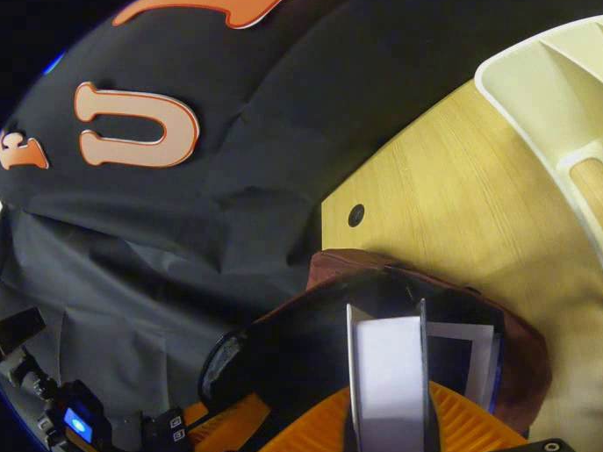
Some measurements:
Find the depth of the point at 365,363. (in centimetres)
Answer:
10.6 cm
Give the depth of the point at 559,139 relative to the camera. (in centimetres)
Answer:
19.1 cm
The point at 305,244 is it farther from camera than the point at 585,244?
Answer:
Yes
Quick one: the point at 566,419 nearer the lens than the point at 414,106?
Answer:
Yes
